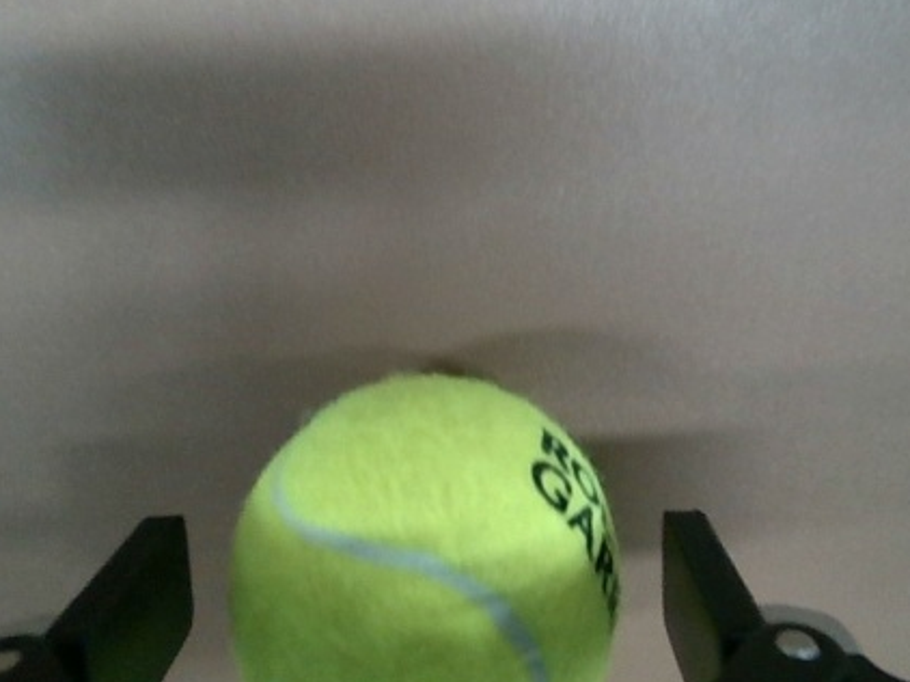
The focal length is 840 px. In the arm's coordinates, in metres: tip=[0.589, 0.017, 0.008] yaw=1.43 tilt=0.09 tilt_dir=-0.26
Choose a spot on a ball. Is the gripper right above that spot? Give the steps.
Ball: at (430, 564)
Going straight down, the gripper lands at: (426, 536)
Offset right in the picture: about 0.004 m
Offset up in the picture: about 0.023 m (measured in the arm's xy plane; from this camera angle, the point appears below the landing spot)
Picture right, in the arm's axes = (cos(yaw), sin(yaw)) = (cos(1.43), sin(1.43)) = (0.140, 0.990)
Picture up, in the arm's axes = (-sin(yaw), cos(yaw)) = (-0.990, 0.140)
Move = offset right * picture right + offset up * picture up = 0.004 * (0.140, 0.990) + 0.023 * (-0.990, 0.140) = (-0.022, 0.007) m
Target = tip + move = (0.589, 0.017) + (-0.022, 0.007) = (0.567, 0.024) m
Distance to move = sqrt((-0.022)^2 + 0.007^2) = 0.023 m
Lined up (within 0.02 m)? 0.023 >= 0.02, so no
